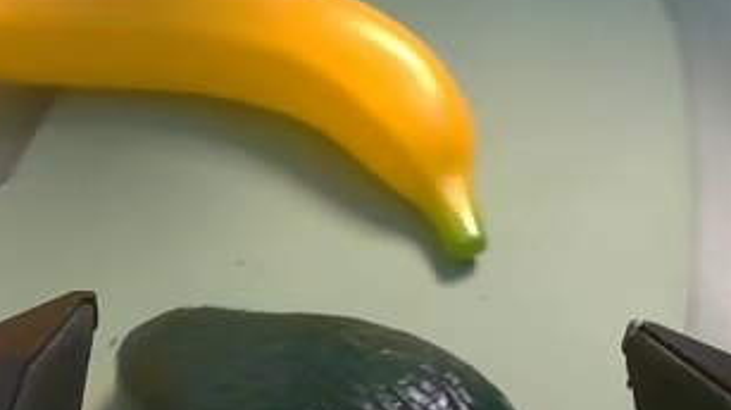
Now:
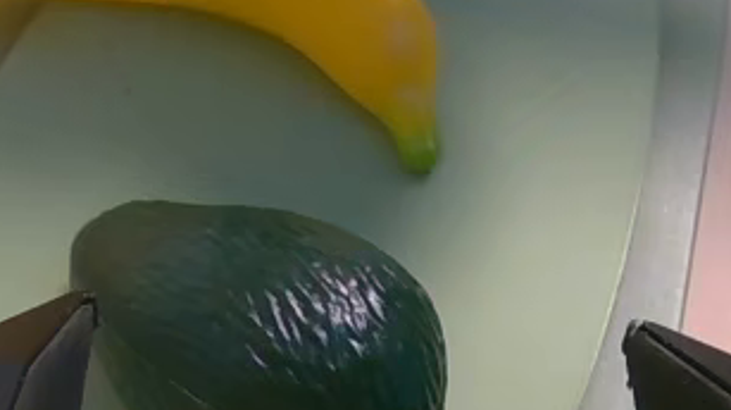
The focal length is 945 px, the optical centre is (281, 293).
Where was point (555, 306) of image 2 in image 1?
[617, 399]
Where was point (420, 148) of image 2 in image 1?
[465, 237]
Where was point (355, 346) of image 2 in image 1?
out of view
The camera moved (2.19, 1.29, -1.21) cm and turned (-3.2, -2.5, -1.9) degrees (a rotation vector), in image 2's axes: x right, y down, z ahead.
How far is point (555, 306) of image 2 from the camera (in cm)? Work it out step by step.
Same point in image 1: (617, 399)
Lens distortion: small
With the camera's turn undone = (617, 399) rotated by (3.2, 2.5, 1.9) degrees = (659, 359)
Disparity in x = 659 - 555 = 104 px
Pixels from centre = 659 - 281 = 378 px
Depth = (focal length * move right - pixels from centre * move ahead) / disparity = (945 * 2.19 - 378 * (-1.21)) / 104 = (2069.55 - (-457.38)) / 104 = 2526.93 / 104 = 24.3 cm
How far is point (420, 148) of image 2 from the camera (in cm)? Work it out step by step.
Same point in image 1: (465, 237)
Lens distortion: small
With the camera's turn undone = (465, 237) rotated by (3.2, 2.5, 1.9) degrees = (512, 190)
Disparity in x = 512 - 420 = 92 px
Pixels from centre = 512 - 281 = 231 px
Depth = (focal length * move right - pixels from centre * move ahead) / disparity = (945 * 2.19 - 231 * (-1.21)) / 92 = (2069.55 - (-279.51)) / 92 = 2349.06 / 92 = 25.5 cm
